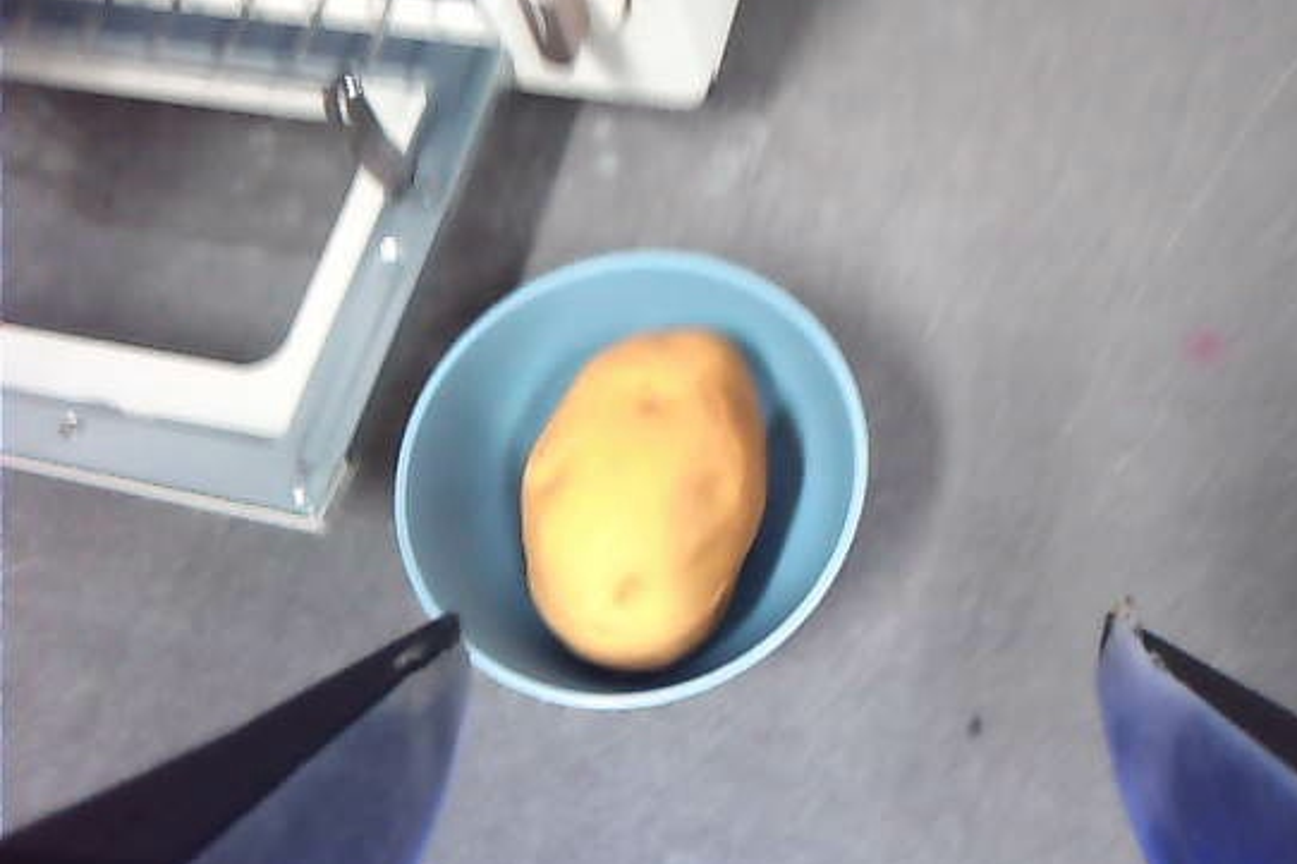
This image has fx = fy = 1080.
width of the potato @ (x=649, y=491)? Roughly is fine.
6 centimetres
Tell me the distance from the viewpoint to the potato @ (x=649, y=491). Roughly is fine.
27 centimetres
